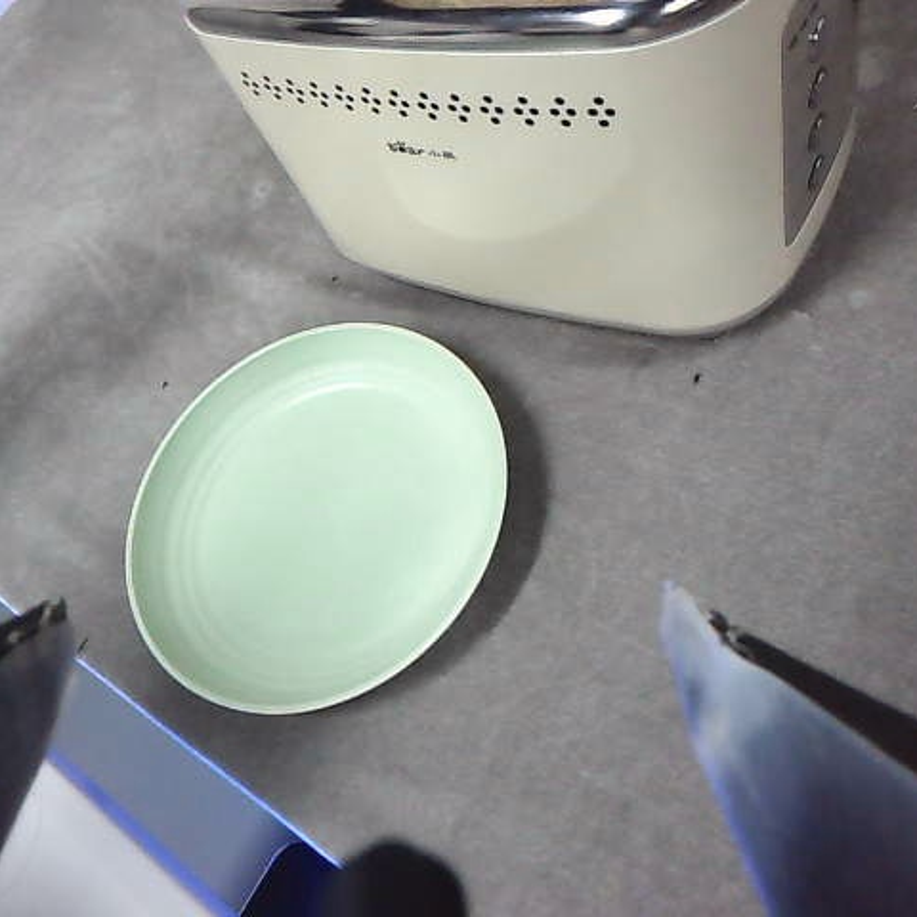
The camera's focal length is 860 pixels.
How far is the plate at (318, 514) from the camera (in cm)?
39.4
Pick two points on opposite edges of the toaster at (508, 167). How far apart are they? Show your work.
True size ≈ 24.2 cm
Edge pixels: (285, 167), (843, 167)
Size in pixels = 843 - 285 = 558 px
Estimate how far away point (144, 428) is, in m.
0.500
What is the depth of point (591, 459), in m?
0.381
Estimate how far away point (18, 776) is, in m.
0.112
